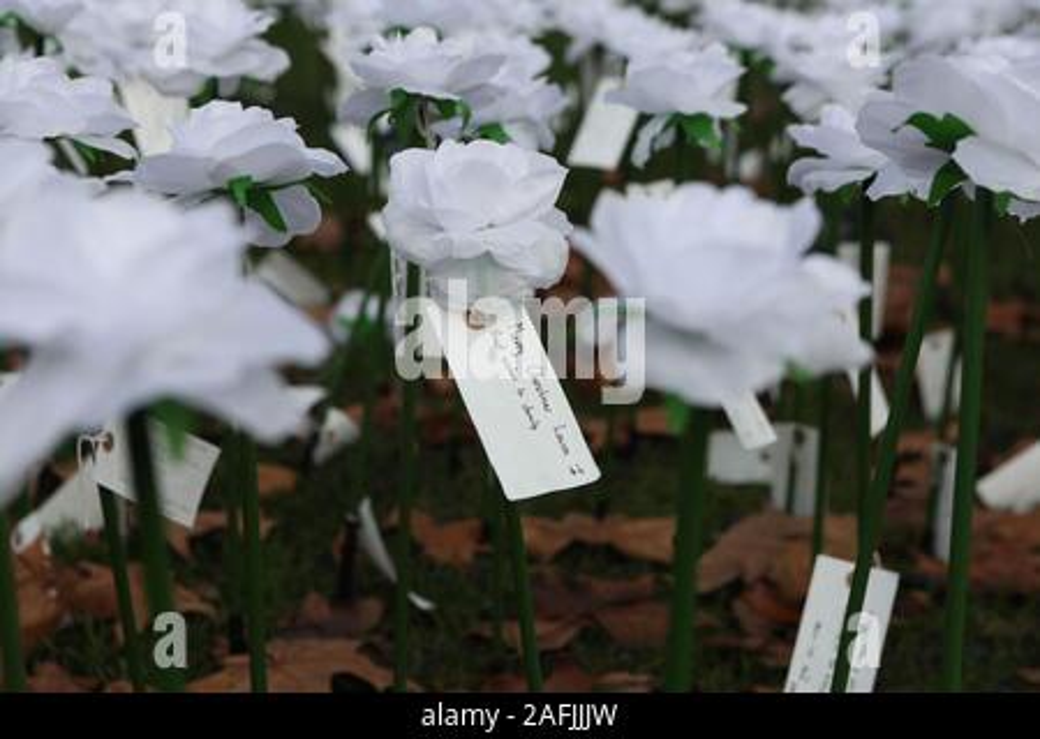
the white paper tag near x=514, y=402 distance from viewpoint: 116 centimetres.
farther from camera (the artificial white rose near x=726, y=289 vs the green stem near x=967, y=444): The green stem.
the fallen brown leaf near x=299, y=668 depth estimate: 149 centimetres.
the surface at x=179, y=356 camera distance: 84 centimetres.
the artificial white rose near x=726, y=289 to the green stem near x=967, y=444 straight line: 32 centimetres.
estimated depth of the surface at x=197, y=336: 85 centimetres.
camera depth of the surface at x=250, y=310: 85 centimetres.
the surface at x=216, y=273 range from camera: 86 centimetres.
